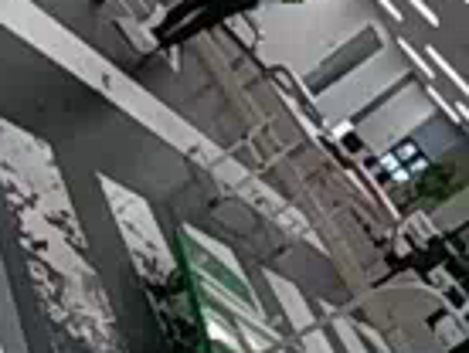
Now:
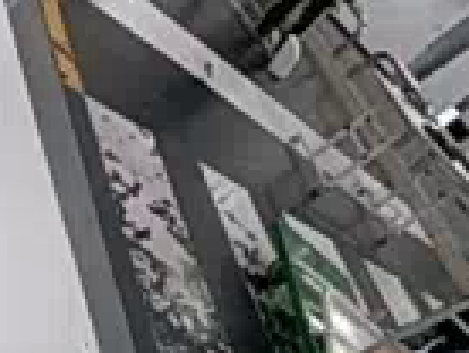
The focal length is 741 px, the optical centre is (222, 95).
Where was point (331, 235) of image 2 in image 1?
[230, 244]
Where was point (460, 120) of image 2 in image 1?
[354, 133]
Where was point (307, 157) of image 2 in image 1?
[205, 167]
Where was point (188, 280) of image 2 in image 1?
[87, 290]
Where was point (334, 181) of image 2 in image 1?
[233, 191]
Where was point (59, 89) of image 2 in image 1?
out of view
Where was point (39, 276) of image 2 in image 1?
out of view
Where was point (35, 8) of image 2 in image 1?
out of view
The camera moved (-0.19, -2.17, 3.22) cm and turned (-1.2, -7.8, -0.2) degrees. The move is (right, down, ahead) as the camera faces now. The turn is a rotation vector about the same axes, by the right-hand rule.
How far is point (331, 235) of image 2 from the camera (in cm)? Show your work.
In image 1: (230, 244)
Lens distortion: small
With the camera's turn undone = (230, 244) rotated by (1.2, 7.8, 0.2) degrees = (331, 230)
Parallax in y = 230 - 235 = -5 px, too small to triangulate
Depth ~ 427.1 cm
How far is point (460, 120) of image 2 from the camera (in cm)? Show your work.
In image 1: (354, 133)
Lens distortion: small
With the camera's turn undone = (354, 133) rotated by (1.2, 7.8, 0.2) degrees = (461, 119)
Parallax in x = 461 - 460 = 1 px, too small to triangulate
Depth ~ 1018.2 cm
